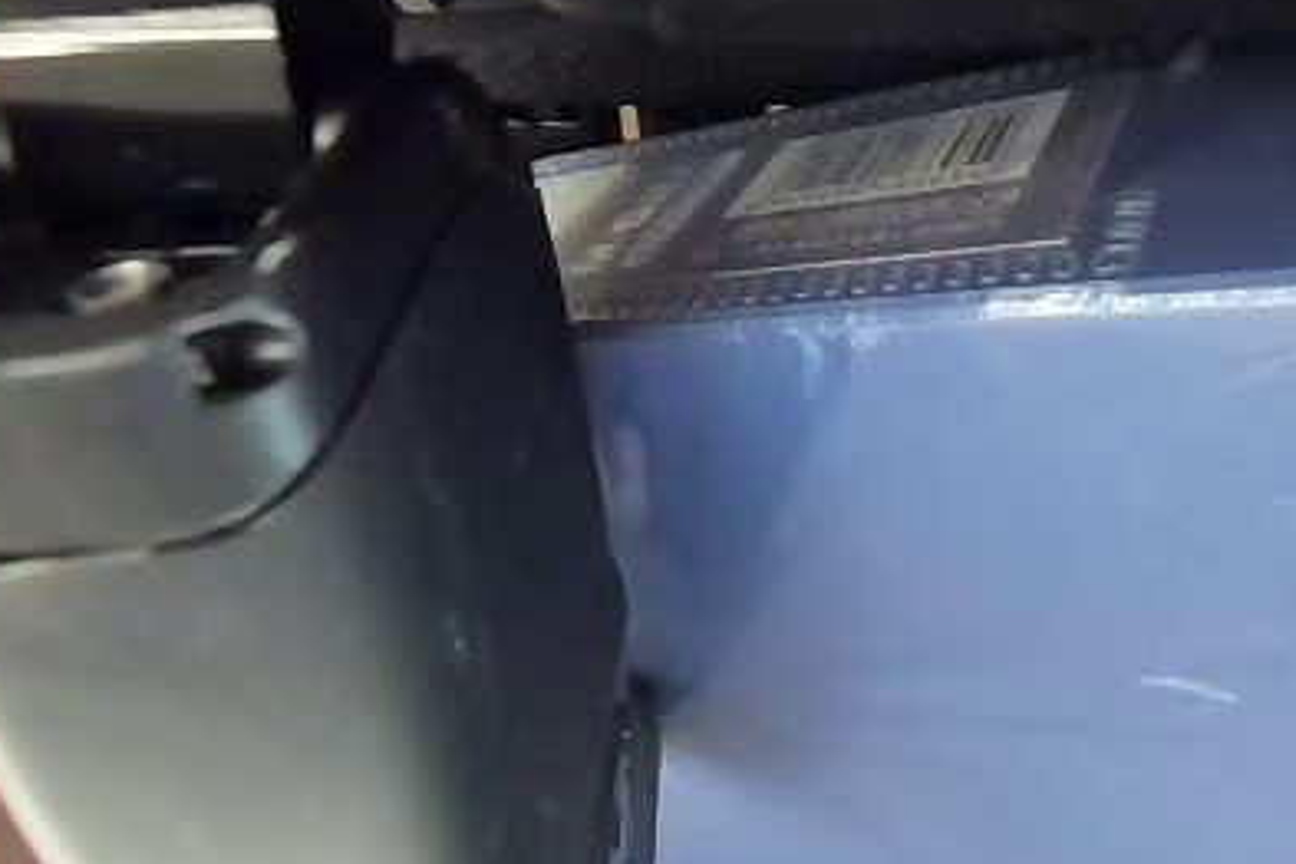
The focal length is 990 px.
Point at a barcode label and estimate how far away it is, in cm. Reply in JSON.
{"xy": [981, 146], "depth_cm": 8.5}
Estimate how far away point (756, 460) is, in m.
0.08
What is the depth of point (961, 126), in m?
0.09
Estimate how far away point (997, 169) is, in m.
0.08
